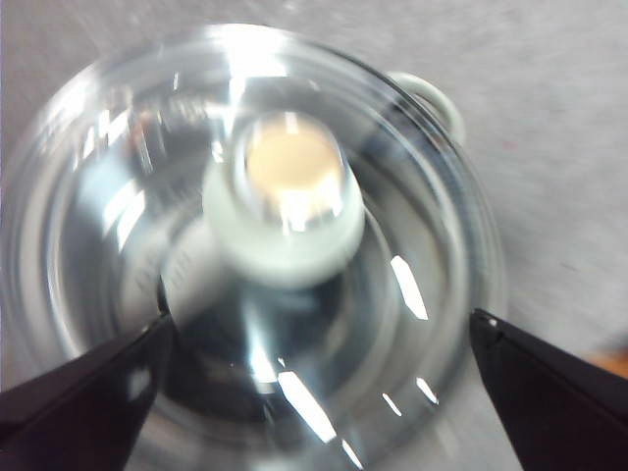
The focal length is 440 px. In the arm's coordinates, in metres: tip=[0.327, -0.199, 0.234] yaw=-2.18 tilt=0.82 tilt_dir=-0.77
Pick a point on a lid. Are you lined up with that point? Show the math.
Lid: at (232, 179)
Going straight down, the gripper lands at: (270, 410)
Error right in the image ≈ -0.031 m
Error up in the image ≈ 0.070 m
Image right, in the arm's axes = (cos(yaw), sin(yaw)) = (cos(-2.18), sin(-2.18)) = (-0.572, -0.820)
Image up, in the arm's axes = (-sin(yaw), cos(yaw)) = (0.820, -0.572)
Move = error right × image right + error up × image up = -0.031 × (-0.572, -0.820) + 0.070 × (0.820, -0.572) = (0.075, -0.015) m
Goal = tip + move = (0.327, -0.199) + (0.075, -0.015) = (0.402, -0.214) m
Distance to move = √(0.075² + (-0.015)²) = 0.076 m
Lined up (within 0.02 m)? 0.076 ≥ 0.02, so no
